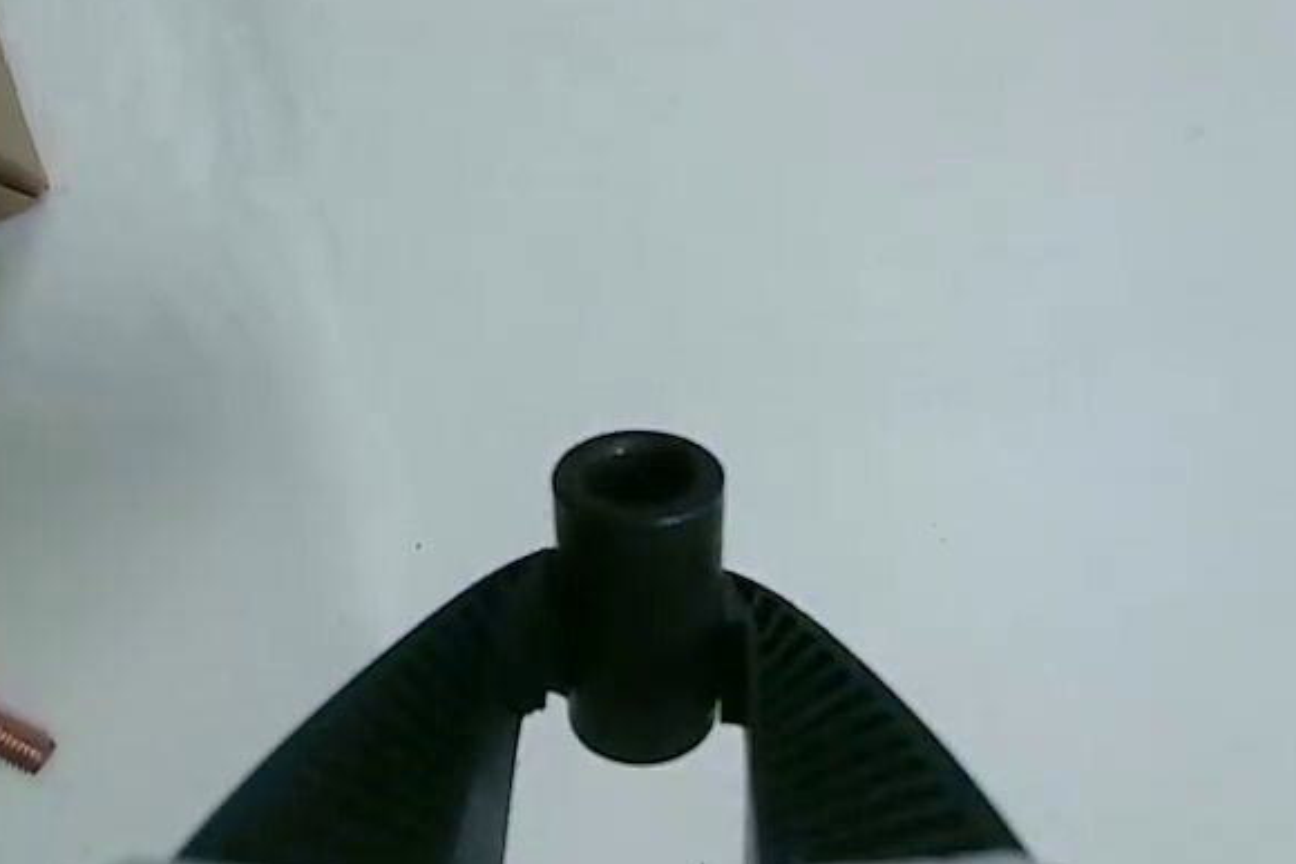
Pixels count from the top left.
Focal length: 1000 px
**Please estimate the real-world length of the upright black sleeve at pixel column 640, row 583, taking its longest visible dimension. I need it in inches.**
Around 1.7 inches

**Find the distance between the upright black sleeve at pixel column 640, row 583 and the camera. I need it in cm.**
Around 11.9 centimeters

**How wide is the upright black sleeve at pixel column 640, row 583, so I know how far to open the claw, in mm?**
Around 24 millimeters

